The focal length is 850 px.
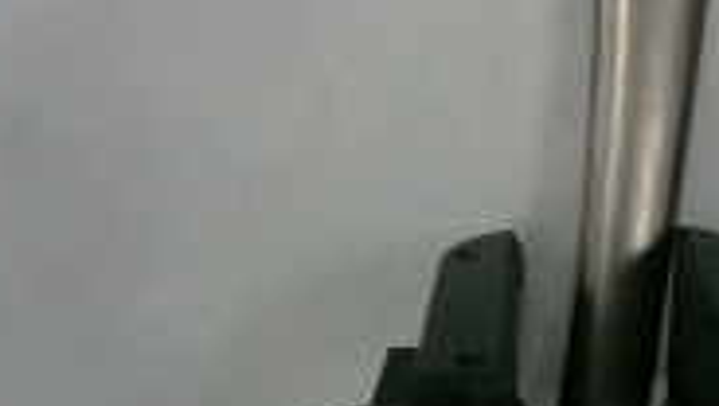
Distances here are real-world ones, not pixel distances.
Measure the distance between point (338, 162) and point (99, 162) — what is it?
31 millimetres

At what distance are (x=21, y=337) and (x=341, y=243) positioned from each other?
4.4 cm

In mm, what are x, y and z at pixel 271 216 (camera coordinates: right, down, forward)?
(-11, 2, 115)

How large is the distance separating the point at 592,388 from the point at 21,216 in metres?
0.077

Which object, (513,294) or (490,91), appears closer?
(513,294)

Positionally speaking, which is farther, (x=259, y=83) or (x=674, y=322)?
(x=259, y=83)

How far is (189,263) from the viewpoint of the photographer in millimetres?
117

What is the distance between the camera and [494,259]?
0.301ft

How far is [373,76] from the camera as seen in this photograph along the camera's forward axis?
0.112 meters

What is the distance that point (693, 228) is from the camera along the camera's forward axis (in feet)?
0.310

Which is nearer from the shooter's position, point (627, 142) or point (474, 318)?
point (474, 318)

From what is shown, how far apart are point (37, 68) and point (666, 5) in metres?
0.081

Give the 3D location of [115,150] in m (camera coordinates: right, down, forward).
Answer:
(-0.031, -0.007, 0.118)

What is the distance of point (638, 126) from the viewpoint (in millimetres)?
104

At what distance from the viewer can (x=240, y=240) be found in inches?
4.55

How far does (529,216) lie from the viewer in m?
0.109

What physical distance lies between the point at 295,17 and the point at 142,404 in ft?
0.178

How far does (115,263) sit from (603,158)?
0.065 m

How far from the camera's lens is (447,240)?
11.1 cm

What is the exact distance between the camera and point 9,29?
120 millimetres

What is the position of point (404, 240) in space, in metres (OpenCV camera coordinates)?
(0.006, 0.005, 0.112)
